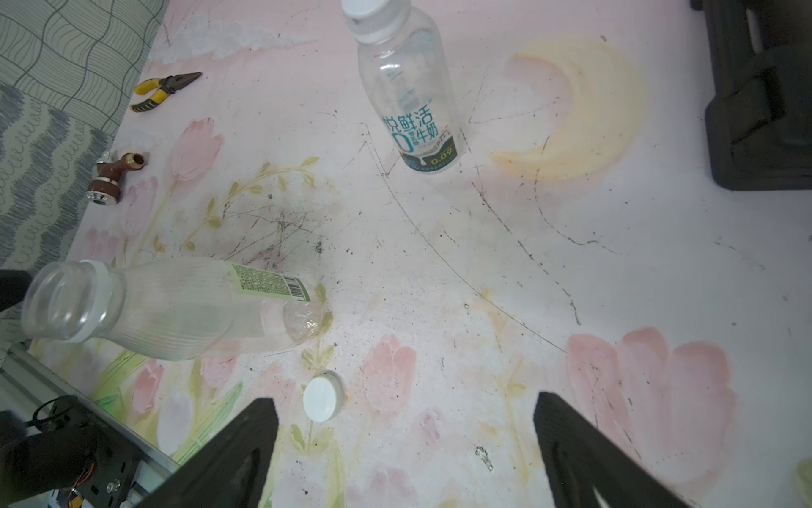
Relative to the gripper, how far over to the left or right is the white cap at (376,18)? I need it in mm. 17 millimeters to the left
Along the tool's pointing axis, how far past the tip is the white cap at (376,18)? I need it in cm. 14.1 centimeters
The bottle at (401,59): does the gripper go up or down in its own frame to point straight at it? up
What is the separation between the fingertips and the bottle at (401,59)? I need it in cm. 19.3 centimeters
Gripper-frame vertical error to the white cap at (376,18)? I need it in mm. 126 millimeters up
